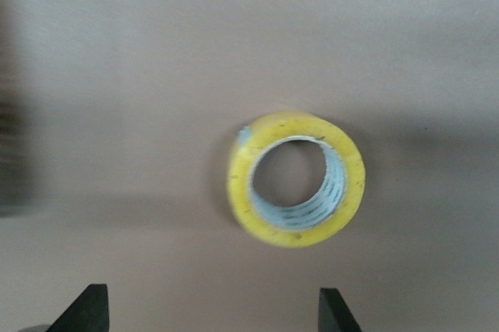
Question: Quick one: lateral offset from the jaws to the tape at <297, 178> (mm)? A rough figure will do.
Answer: 66 mm to the right.

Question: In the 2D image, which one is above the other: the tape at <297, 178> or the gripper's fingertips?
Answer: The tape at <297, 178>.

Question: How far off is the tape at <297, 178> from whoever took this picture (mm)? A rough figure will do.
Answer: ~332 mm.

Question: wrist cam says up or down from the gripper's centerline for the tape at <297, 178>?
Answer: Up.

